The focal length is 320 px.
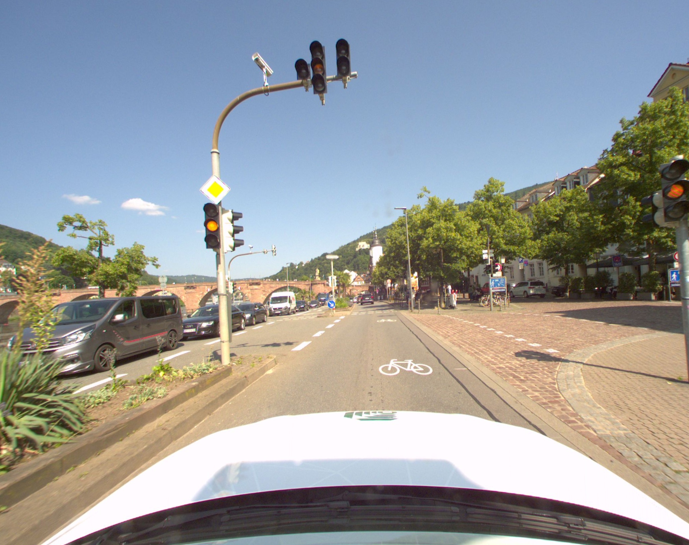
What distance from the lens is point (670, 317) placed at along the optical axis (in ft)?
35.4

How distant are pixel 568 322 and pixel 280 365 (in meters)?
10.1

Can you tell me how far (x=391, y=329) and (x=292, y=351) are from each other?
4.86m

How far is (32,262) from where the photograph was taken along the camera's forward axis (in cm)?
361

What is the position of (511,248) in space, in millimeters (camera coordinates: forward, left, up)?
(23973, -12802, 1811)

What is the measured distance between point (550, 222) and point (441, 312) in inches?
630

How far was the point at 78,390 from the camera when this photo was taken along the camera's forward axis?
3.58 m

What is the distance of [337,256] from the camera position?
88.1 feet

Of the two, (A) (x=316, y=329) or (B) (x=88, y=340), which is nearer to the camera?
(B) (x=88, y=340)

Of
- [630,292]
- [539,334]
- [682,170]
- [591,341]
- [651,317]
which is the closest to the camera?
[682,170]

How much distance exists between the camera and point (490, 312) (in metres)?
17.6

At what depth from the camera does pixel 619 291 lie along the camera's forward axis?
21041mm

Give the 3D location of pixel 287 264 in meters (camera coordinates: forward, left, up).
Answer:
(50.97, 8.56, 1.13)

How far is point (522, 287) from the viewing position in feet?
101

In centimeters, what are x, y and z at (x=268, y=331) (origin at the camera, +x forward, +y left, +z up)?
(1594, 364, -286)

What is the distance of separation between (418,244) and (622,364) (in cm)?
1980

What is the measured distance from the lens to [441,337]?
9.69 meters

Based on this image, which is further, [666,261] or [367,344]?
[666,261]

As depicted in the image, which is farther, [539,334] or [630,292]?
[630,292]

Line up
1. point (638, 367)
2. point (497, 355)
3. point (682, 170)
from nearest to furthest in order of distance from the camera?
point (682, 170) < point (638, 367) < point (497, 355)

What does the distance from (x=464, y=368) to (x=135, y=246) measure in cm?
1823

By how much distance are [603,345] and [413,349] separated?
440 cm

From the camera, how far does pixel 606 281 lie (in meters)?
22.2
